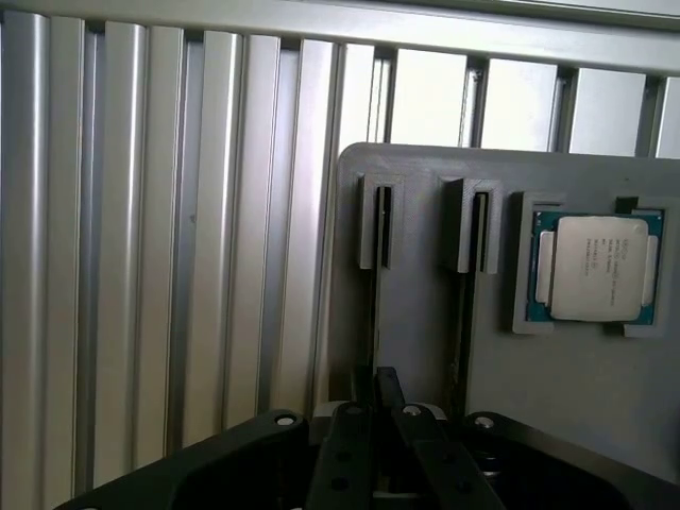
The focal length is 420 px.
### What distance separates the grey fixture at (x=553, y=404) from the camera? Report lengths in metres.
Its depth is about 0.184 metres.

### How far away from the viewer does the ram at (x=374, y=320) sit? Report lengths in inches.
6.8 inches.

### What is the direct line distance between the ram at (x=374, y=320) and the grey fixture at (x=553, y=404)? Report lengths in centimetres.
Around 9.0 centimetres.

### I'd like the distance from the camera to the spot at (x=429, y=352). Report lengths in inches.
Roughly 7.1 inches from the viewpoint.

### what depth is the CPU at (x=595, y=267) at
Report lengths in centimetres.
It's about 16.6 centimetres away.

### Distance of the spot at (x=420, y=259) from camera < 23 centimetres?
yes

